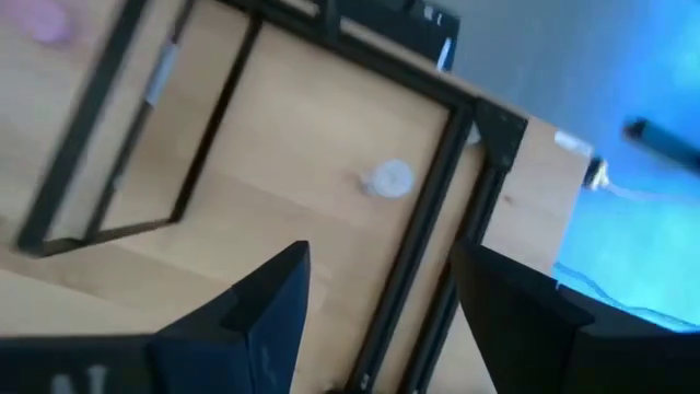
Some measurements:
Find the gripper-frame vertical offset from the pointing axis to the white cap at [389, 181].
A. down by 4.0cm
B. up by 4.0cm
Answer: A
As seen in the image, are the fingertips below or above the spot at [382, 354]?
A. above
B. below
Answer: A
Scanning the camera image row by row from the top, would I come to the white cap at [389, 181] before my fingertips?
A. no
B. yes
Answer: B
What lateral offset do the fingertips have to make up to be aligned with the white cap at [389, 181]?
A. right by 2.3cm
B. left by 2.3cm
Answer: A
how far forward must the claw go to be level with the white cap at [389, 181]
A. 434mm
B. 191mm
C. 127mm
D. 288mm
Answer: B
